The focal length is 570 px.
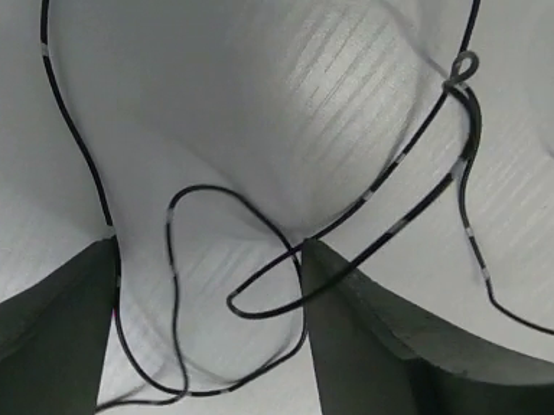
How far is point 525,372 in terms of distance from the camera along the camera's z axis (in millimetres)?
69

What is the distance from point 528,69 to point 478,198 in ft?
0.12

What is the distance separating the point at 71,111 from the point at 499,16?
0.356ft

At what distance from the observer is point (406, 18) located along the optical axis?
0.14 metres

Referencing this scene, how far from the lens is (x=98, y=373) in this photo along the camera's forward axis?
0.13 metres

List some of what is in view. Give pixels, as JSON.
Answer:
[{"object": "thin black curly cable strand", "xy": [175, 265]}]

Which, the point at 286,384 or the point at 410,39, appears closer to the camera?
the point at 410,39

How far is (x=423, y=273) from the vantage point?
0.563 ft

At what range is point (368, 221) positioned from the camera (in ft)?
0.53

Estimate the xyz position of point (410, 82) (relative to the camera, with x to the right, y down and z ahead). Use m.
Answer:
(0.032, -0.031, 0.146)

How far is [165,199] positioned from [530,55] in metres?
0.10

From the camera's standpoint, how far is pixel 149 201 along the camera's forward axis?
150 millimetres

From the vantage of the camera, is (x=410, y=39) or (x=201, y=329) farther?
(x=201, y=329)

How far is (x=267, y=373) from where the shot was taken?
0.18m

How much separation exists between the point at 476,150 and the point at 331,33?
5.2 centimetres

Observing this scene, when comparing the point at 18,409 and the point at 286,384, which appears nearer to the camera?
the point at 18,409

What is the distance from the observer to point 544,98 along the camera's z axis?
154 mm

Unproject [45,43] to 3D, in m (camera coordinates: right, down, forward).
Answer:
(-0.056, -0.039, 0.129)
